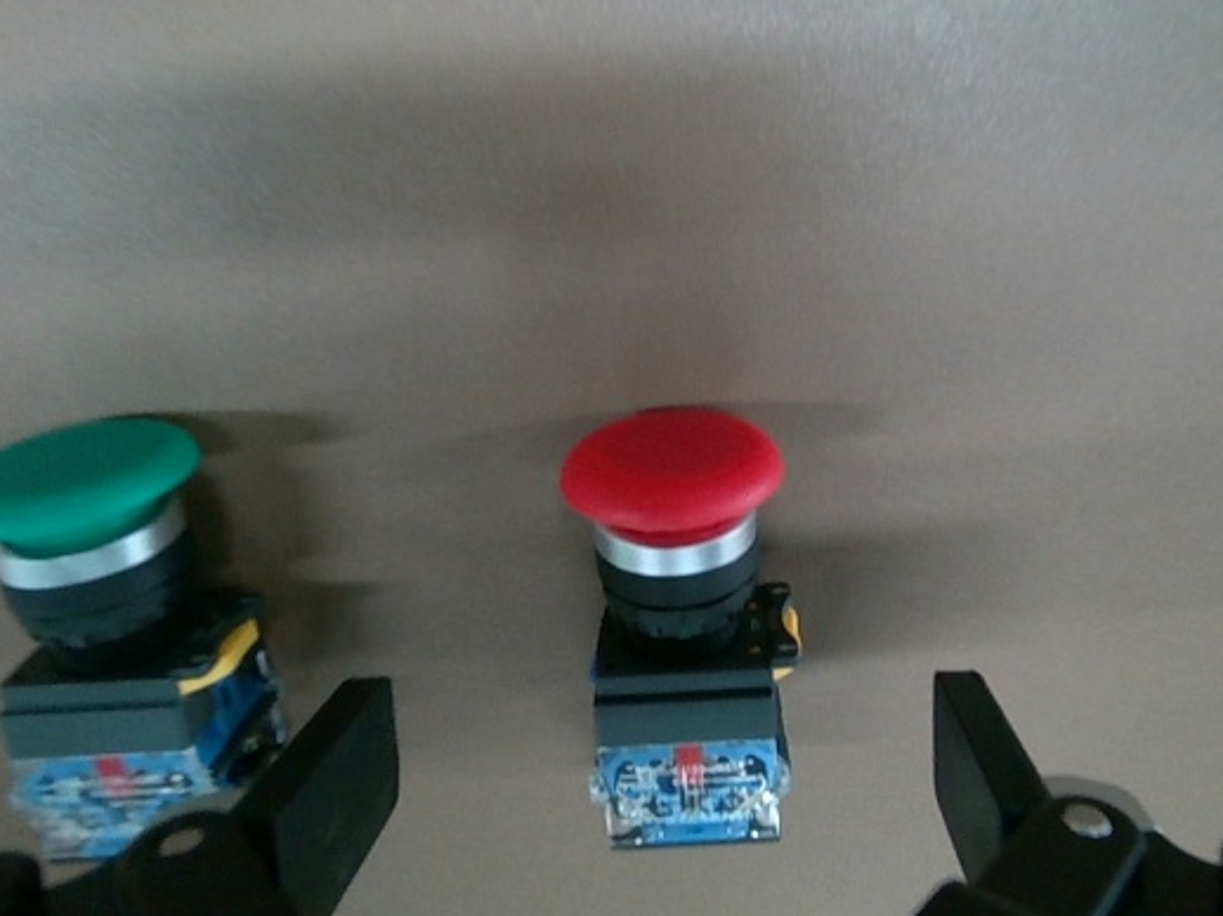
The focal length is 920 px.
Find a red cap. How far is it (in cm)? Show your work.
Location: (669, 478)
Edges: (563, 476), (782, 476)
Apparent span = 782 - 563 = 219 px
True span ~ 3.9 cm
Distance from the camera = focal length * true span / apparent span = 920 * 3.9 / 219 = 16.4 cm
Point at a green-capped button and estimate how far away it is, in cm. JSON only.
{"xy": [67, 489], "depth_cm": 15.7}
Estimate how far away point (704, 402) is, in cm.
18.0
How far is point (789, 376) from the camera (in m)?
0.178
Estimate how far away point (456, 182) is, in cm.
16.6
